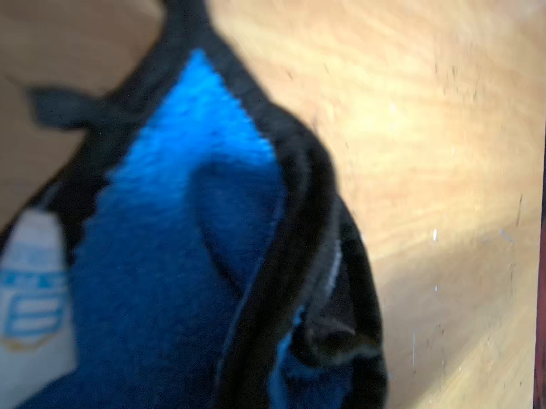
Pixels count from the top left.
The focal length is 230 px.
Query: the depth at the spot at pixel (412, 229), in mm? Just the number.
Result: 173
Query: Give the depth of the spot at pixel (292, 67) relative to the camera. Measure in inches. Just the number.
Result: 4.3
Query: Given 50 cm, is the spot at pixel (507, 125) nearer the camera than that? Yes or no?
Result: Yes.
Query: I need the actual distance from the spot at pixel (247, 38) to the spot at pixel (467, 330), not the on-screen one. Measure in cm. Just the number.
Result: 32.2
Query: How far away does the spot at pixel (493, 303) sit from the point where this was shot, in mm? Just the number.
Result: 278
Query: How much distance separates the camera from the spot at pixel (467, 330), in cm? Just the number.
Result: 23.7
